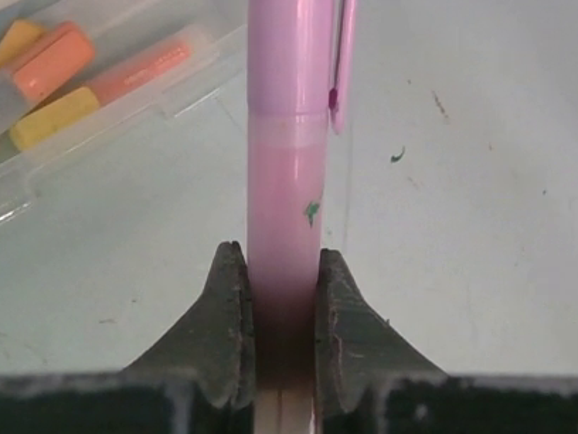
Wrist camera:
Based on the photo, is the orange cap at column 58, row 56 too wide to grip with fingers that open to 1 cm?
A: No
B: Yes
B

Horizontally speaking, does the orange cap at column 58, row 56 need to move left or right to be in the middle of the image?
A: right
B: left
A

